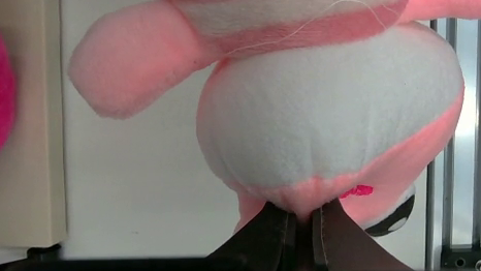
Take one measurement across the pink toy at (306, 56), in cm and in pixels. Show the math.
Real size ~ 11.5 cm
Edge pixels: (73, 56), (455, 56)
Apparent size = 455 - 73 = 382 px
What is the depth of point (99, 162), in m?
0.362
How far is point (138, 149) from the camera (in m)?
0.363
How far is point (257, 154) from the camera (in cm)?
10.7
